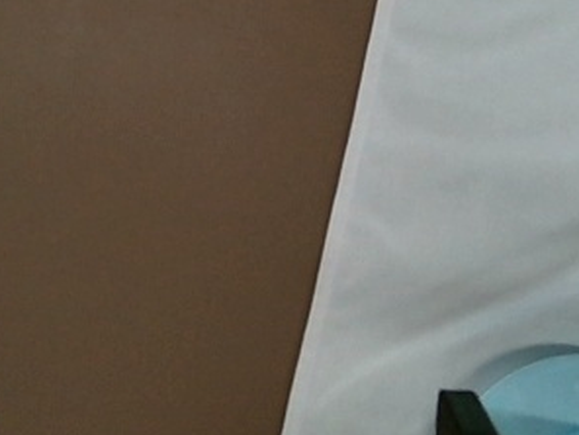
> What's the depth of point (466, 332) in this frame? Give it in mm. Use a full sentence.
The distance from the camera to point (466, 332) is 538 mm.
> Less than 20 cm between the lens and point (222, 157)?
No
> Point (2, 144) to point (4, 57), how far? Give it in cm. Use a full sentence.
The segment joining point (2, 144) and point (4, 57) has a length of 6.1 cm.
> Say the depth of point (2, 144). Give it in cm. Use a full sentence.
Point (2, 144) sits 53.0 cm from the camera.
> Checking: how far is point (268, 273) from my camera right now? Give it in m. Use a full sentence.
The z-distance from the camera to point (268, 273) is 0.537 m.
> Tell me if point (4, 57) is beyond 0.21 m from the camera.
Yes
